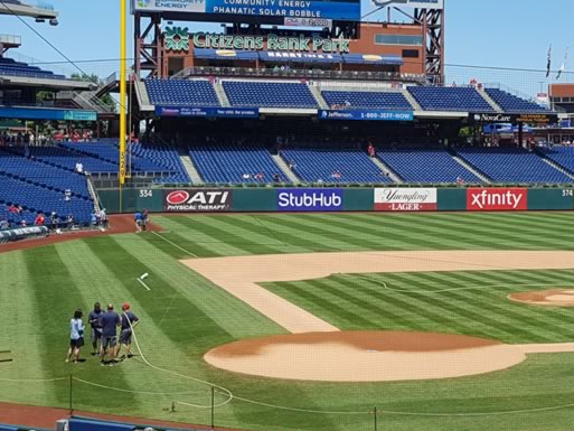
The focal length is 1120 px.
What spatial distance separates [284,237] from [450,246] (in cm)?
829

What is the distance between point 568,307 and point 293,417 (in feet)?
48.2

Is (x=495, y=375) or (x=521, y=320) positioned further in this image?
(x=521, y=320)

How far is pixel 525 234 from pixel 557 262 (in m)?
11.7

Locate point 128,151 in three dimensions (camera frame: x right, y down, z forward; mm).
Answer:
(-10142, -4264, 76084)

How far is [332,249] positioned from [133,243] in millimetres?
8867

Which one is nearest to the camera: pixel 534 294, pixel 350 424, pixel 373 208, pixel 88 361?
pixel 350 424

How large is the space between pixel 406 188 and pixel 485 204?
19.0 feet

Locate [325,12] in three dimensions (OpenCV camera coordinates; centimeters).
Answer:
(259, -1373, 7600)

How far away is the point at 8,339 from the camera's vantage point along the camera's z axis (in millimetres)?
30891

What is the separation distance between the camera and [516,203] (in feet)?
241

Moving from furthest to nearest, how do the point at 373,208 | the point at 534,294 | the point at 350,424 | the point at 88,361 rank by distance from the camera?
1. the point at 373,208
2. the point at 534,294
3. the point at 88,361
4. the point at 350,424

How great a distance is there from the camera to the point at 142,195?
65.7 metres

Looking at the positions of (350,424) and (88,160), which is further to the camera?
(88,160)

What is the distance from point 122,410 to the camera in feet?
77.1

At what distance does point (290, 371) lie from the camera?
1051 inches

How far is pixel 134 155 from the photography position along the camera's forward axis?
76.2m

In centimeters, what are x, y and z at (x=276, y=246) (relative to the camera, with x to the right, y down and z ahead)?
(-34, 137, 5131)

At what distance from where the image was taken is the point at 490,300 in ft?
119

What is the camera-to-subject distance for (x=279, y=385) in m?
25.3

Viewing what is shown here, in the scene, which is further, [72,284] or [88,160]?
[88,160]

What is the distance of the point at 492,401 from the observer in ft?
77.1

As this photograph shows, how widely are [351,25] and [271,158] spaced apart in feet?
35.3
